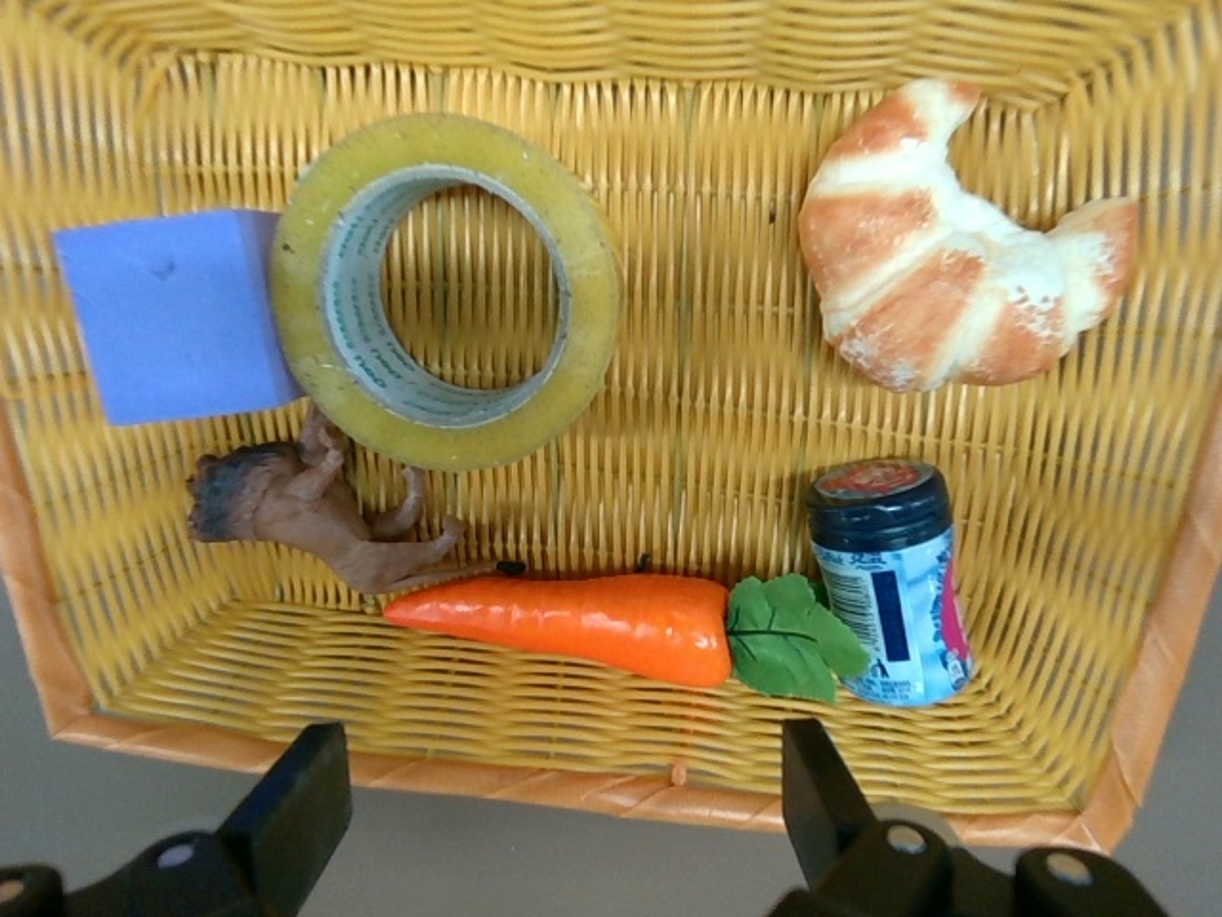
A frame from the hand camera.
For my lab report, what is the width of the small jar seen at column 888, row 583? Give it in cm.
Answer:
Roughly 4.1 centimetres.
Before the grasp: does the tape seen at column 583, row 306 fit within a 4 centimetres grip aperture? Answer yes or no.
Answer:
no
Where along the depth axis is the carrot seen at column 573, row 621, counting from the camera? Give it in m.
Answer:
Around 0.285 metres.
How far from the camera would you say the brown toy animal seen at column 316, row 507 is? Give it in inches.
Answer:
Roughly 11.0 inches from the viewpoint.
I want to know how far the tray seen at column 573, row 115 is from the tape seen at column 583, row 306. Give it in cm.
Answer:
I get 7.9 centimetres.
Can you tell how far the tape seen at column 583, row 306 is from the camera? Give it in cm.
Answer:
The tape seen at column 583, row 306 sits about 23.0 centimetres away.
